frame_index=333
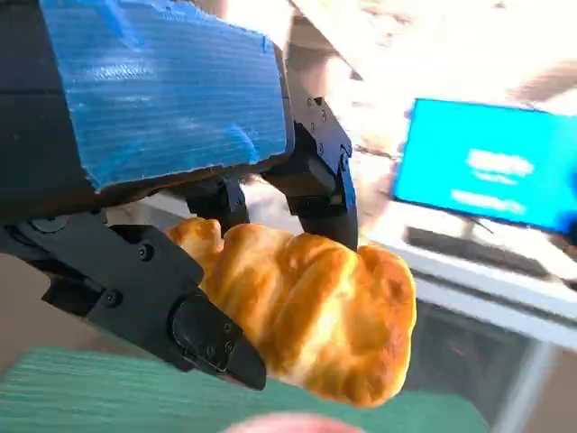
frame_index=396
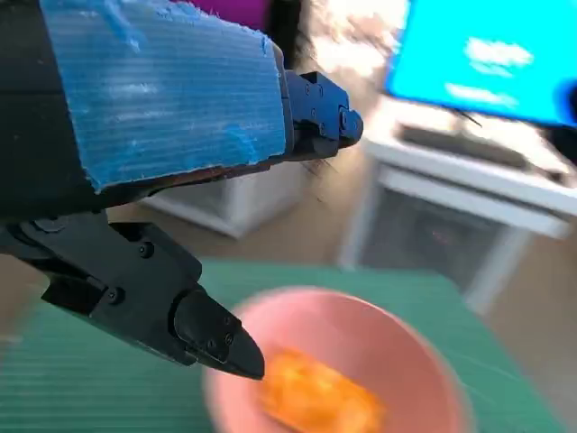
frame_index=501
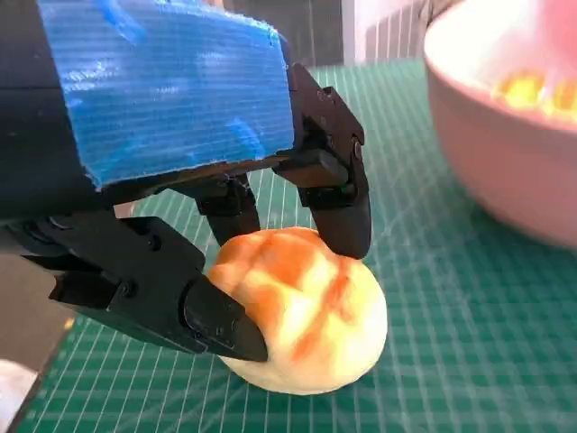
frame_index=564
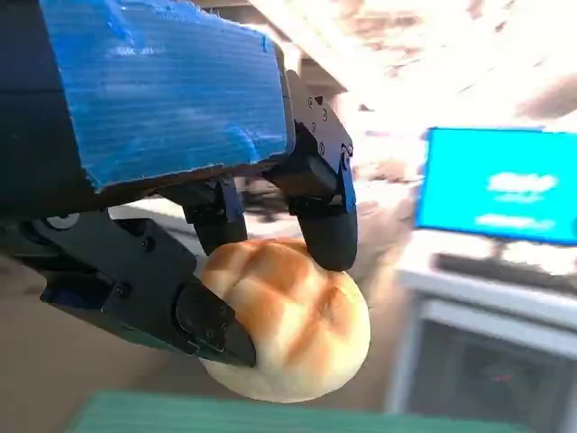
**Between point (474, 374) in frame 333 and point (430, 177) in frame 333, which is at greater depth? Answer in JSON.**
{"result": "point (474, 374) in frame 333"}

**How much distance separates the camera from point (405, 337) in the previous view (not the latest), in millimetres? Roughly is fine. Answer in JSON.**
{"result_mm": 167}

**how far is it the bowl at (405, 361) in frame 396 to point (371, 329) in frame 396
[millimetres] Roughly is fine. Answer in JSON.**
{"result_mm": 43}

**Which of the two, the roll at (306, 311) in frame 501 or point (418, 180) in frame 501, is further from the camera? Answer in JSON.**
{"result": "point (418, 180) in frame 501"}

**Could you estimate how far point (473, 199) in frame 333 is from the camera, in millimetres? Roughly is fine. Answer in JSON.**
{"result_mm": 1125}

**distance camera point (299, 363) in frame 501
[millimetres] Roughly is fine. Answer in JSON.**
{"result_mm": 112}

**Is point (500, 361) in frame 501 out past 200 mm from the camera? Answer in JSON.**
{"result": false}

